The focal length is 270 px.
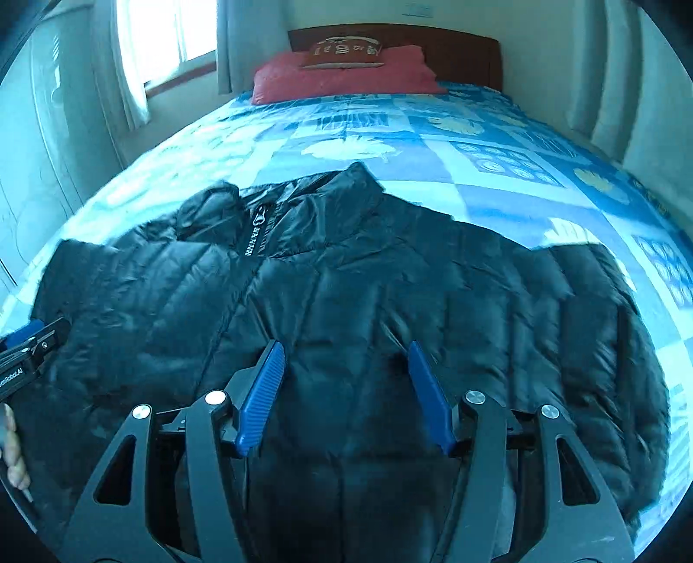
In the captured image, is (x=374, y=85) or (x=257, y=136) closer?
(x=257, y=136)

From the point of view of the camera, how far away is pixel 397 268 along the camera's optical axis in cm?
16.3

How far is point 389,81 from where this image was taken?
31.55 inches

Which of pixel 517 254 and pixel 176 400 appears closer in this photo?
pixel 176 400

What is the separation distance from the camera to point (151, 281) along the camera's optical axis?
6.42 inches

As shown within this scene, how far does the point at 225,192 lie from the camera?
22.2 cm

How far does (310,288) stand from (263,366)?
2.69 inches

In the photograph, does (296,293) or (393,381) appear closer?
(393,381)

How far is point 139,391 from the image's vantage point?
4.24 inches

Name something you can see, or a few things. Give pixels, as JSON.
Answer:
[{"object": "wooden headboard", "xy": [455, 47]}]

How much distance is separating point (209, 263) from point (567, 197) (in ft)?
1.38

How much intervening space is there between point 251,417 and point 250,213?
0.618 ft

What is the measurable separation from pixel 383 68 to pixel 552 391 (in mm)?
1150

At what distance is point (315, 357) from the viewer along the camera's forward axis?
126 millimetres

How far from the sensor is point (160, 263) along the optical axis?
0.17m

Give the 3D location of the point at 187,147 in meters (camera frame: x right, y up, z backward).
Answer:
(-0.410, 0.342, -0.526)

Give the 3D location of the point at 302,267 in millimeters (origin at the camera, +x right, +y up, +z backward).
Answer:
(-29, 9, -168)

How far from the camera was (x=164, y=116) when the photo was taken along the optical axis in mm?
1258
